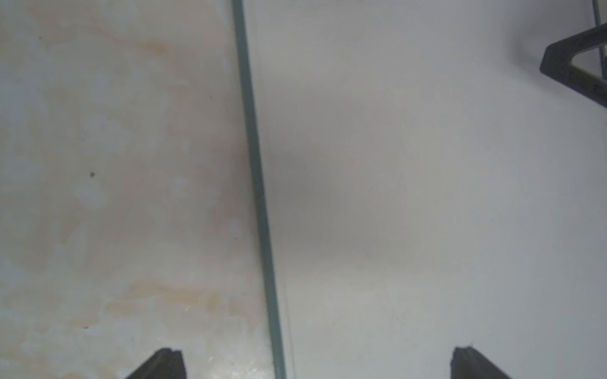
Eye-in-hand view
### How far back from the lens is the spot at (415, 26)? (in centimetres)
19.2cm.

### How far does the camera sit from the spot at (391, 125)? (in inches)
7.3in.

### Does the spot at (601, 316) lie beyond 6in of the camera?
Yes.

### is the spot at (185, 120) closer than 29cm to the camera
Yes.

